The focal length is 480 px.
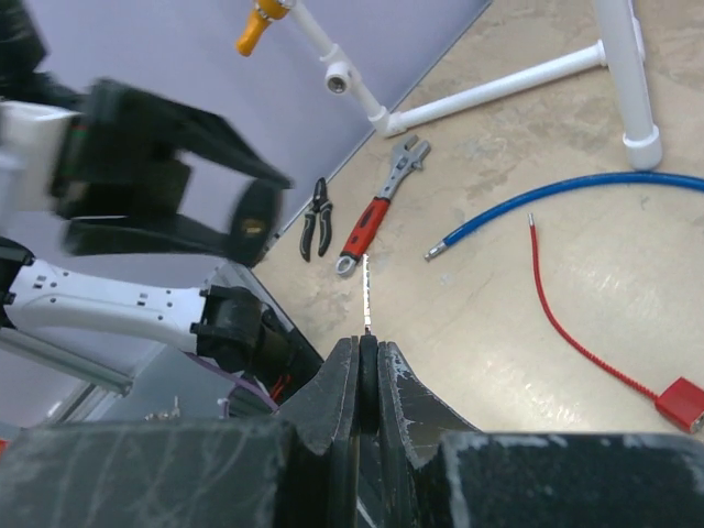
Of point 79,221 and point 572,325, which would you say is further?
point 572,325

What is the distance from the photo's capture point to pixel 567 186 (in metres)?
0.544

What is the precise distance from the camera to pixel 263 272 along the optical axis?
32.09 inches

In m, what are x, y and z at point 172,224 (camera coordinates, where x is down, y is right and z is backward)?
(-0.026, -0.121, -0.330)

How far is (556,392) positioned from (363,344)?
373 mm

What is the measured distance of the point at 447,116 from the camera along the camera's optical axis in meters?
0.742

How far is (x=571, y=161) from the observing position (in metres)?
0.565

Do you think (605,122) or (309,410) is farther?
(605,122)

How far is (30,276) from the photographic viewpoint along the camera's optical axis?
1.706 ft

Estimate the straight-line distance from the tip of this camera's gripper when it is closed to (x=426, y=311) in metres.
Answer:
0.436

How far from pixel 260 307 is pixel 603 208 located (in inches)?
16.29

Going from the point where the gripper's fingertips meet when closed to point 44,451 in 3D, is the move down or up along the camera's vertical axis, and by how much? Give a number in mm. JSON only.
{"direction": "up", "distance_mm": 16}

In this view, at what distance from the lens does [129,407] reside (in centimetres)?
81.3

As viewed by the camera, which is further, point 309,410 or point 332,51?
point 332,51

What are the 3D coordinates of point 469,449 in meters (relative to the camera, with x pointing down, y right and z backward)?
(0.012, 0.008, -0.031)

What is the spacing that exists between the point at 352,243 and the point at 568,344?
33.8 centimetres

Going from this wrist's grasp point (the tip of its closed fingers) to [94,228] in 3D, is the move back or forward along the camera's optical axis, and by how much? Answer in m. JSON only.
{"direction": "forward", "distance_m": 0.141}

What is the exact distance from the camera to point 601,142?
1.821 ft

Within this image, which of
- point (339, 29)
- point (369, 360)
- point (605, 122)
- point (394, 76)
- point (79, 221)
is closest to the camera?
point (369, 360)

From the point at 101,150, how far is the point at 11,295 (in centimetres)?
33.6

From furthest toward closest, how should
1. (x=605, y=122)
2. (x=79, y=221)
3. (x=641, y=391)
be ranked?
1. (x=605, y=122)
2. (x=641, y=391)
3. (x=79, y=221)

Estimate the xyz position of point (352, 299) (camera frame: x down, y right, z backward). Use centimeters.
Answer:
(4.9, 0.2, -65.8)

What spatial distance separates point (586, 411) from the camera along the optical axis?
16.30 inches

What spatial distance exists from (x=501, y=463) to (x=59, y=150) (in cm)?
29.2

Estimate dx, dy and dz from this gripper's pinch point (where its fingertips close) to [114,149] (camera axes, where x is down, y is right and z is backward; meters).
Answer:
(-0.092, -0.138, -0.126)

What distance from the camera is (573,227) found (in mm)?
518

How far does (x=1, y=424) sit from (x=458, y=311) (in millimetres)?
1074
